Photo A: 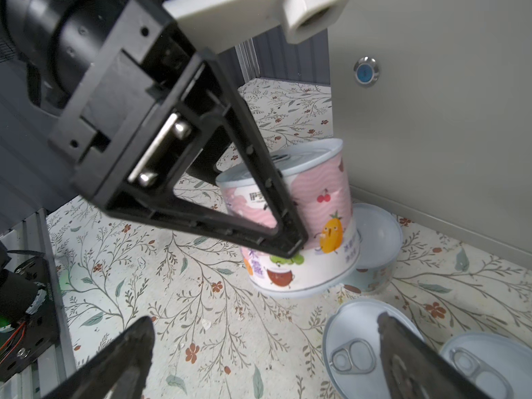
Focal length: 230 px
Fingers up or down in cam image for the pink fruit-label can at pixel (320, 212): Up.
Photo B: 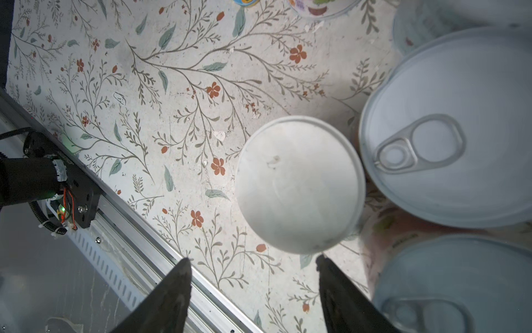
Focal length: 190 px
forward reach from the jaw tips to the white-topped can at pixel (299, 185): 14 mm.
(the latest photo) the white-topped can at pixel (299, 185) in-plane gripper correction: Right: 22 mm and up: 38 mm.
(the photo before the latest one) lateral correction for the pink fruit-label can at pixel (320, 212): Right: 27 mm.
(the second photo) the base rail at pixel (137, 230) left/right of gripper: Left.
